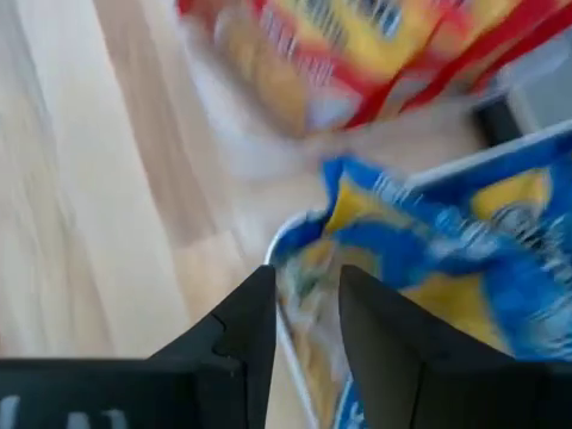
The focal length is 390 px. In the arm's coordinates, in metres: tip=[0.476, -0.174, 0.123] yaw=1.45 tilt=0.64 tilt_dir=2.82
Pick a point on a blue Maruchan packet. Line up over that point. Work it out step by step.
Blue Maruchan packet: pixel (510, 244)
Going straight down, the gripper lands at: (280, 292)
Gap right in the image ≈ 0.090 m
Gap up in the image ≈ 0.019 m
Image right, in the arm's axes = (cos(yaw), sin(yaw)) = (cos(1.45), sin(1.45)) = (0.121, 0.993)
Image up, in the arm's axes = (-sin(yaw), cos(yaw)) = (-0.993, 0.121)
Move = gap right · image right + gap up · image up = 0.090 · (0.121, 0.993) + 0.019 · (-0.993, 0.121) = (-0.008, 0.092) m
Target = tip + move = (0.476, -0.174) + (-0.008, 0.092) = (0.468, -0.082) m
Length of the move = √((-0.008)² + 0.092²) = 0.092 m
Lined up before the move (within 0.02 m)? 0.092 ≥ 0.02, so no
